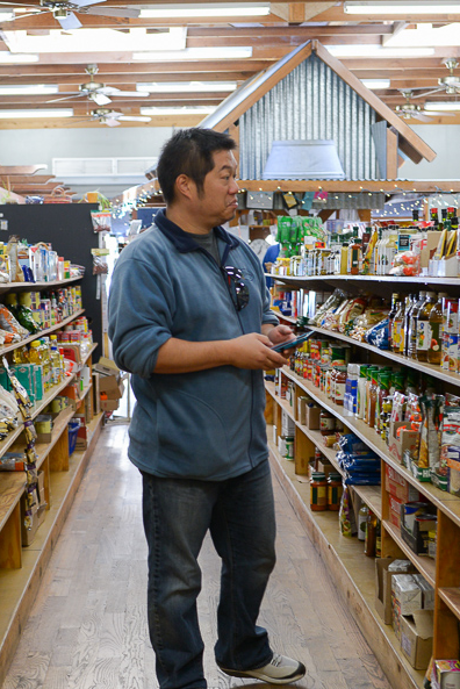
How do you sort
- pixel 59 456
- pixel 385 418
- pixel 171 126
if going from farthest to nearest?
pixel 171 126 → pixel 59 456 → pixel 385 418

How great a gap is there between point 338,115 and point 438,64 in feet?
6.11

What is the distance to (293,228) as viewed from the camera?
822cm

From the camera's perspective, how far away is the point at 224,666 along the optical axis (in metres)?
3.55

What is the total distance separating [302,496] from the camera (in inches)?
240

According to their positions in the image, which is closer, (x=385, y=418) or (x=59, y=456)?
(x=385, y=418)

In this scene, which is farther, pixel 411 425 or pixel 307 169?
pixel 307 169

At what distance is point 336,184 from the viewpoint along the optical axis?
34.4 ft

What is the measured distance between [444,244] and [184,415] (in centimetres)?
114

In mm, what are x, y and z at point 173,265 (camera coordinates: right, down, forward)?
(-196, -274, 3067)

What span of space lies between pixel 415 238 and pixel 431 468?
0.98 m

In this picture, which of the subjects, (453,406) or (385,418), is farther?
(385,418)

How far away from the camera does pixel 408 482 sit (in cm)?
372

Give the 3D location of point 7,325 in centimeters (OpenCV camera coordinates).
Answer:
(-137, -11, 540)

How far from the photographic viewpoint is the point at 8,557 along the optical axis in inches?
181

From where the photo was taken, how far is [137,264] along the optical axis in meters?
3.00

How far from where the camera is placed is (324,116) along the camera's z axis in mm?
11645

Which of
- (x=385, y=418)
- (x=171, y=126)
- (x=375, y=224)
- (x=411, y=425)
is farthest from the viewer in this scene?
(x=171, y=126)

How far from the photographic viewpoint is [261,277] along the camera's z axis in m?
3.49

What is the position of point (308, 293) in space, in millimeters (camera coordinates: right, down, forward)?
(607, -394, 6847)

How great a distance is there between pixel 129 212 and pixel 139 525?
8.97m

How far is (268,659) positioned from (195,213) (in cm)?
183

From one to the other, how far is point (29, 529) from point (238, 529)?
6.99ft
